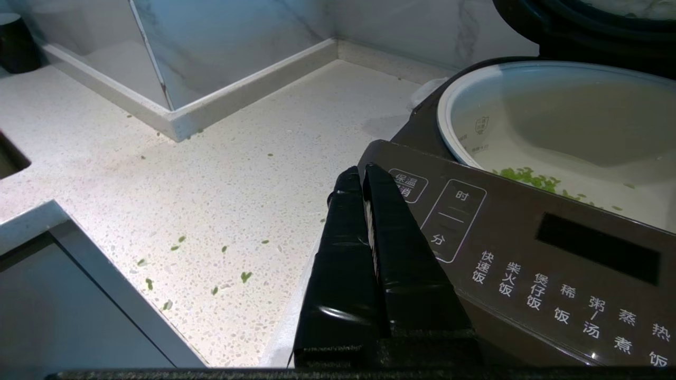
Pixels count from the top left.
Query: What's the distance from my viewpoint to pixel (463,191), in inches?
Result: 6.9
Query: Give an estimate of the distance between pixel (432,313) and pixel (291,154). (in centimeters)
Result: 47.0
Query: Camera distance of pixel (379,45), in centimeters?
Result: 72.0
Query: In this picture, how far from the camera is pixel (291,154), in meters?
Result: 0.525
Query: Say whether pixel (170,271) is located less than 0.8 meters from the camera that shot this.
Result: yep
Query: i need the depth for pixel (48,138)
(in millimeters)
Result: 560
